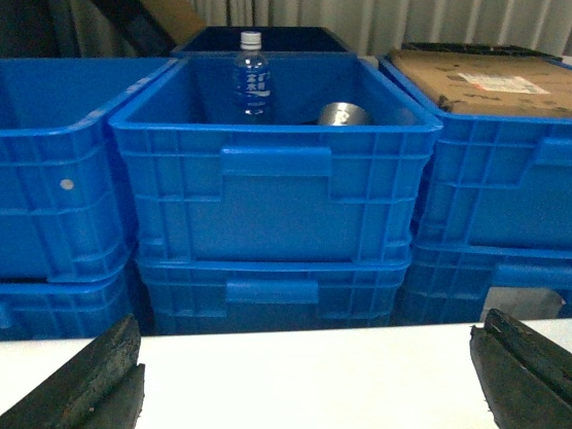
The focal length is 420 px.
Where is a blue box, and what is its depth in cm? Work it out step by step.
Position in the image: (290, 190)
Edges: (124, 159), (427, 160)
Size in pixels = sqrt((427 - 124)^2 + (160 - 159)^2) = 303 px
Real size: about 28.9 cm
Distance = focal length * real size / size in pixels = 420 * 28.9 / 303 = 40.1 cm
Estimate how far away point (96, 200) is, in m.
0.393
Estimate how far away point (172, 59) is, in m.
0.685
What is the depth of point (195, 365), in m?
0.401
